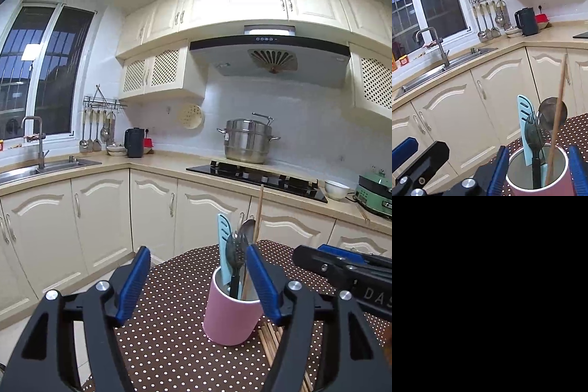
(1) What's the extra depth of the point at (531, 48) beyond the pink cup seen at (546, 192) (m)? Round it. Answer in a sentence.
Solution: The distance from the camera to the point at (531, 48) exceeds that to the pink cup seen at (546, 192) by 0.97 metres.
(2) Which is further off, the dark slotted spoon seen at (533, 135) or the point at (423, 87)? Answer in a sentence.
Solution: Depth comparison of the dark slotted spoon seen at (533, 135) and the point at (423, 87): the farther is the point at (423, 87).
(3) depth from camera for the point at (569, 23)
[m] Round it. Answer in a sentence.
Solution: The point at (569, 23) is at a depth of 1.36 metres.
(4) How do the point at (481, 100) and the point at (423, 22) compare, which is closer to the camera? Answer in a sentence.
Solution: Looking at the point at (481, 100) and the point at (423, 22), the camera sits closer to the point at (481, 100).
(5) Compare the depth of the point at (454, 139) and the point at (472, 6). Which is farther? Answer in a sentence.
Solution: Measured from the camera, the farther of the point at (454, 139) and the point at (472, 6) is the point at (472, 6).
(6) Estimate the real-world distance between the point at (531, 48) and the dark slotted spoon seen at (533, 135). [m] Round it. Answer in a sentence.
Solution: The distance from the point at (531, 48) to the dark slotted spoon seen at (533, 135) is 1.02 metres.
